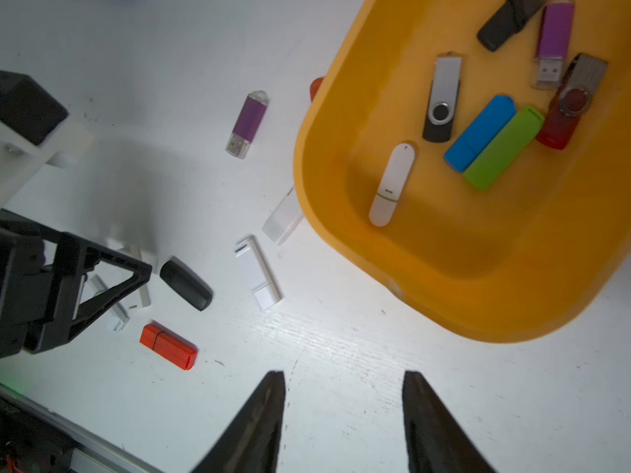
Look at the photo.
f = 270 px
- farther from camera (point x=126, y=337 vs point x=529, y=41): point x=126, y=337
- deeper of point x=322, y=70 and point x=504, y=230: point x=322, y=70
- point x=312, y=294 z-depth (centimeters): 21.4
- camera range to point x=376, y=123 (centimeters): 19.5
- point x=556, y=118 z-depth (centimeters): 15.6
- direct distance point x=126, y=337–point x=529, y=41 (centimeters): 39.5
